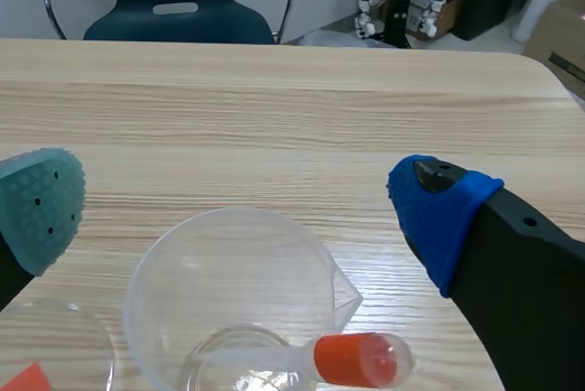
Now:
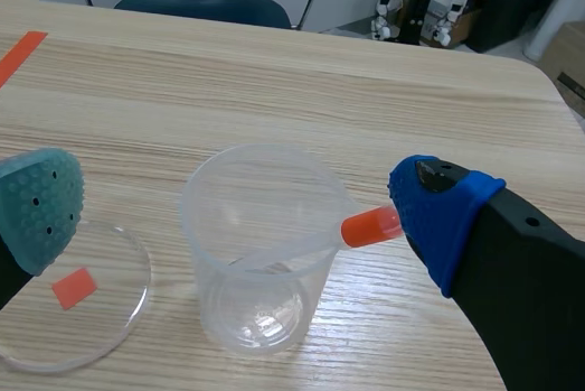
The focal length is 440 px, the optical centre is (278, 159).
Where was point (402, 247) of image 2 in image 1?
[408, 293]
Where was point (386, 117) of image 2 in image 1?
[378, 135]
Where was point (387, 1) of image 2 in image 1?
out of view
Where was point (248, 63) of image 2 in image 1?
[221, 87]
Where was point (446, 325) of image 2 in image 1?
[472, 389]
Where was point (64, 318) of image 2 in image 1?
out of view
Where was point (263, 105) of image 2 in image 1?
[239, 136]
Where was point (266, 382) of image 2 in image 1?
out of view
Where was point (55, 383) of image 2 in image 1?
out of view
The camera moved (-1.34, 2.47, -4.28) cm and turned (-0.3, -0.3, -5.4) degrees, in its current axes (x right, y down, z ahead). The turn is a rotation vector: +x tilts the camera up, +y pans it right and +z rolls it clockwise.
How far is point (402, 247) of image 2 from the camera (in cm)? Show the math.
Match in image 1: (408, 293)
Lens distortion: small
Without the rotation = (408, 293) rotated by (0.3, 0.3, 5.4) degrees = (397, 302)
Disparity in y = 302 − 247 = 55 px
Pixels from centre = 302 − 159 = 143 px
Depth = (focal length × move down − pixels from centre × move ahead) ÷ disparity = (440 × 2.47 − 143 × (-4.28)) ÷ 55 = (1086.8 − (-612.04)) ÷ 55 = 1698.84 ÷ 55 = 30.9 cm
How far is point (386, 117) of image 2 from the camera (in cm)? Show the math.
Match in image 1: (378, 135)
Lens distortion: small
Without the rotation = (378, 135) rotated by (0.3, 0.3, 5.4) degrees = (382, 142)
Disparity in y = 142 − 117 = 25 px
Pixels from centre = 142 − 159 = -17 px
Depth = (focal length × move down − pixels from centre × move ahead) ÷ disparity = (440 × 2.47 − (-17) × (-4.28)) ÷ 25 = (1086.8 − 72.76) ÷ 25 = 1014.04 ÷ 25 = 40.6 cm
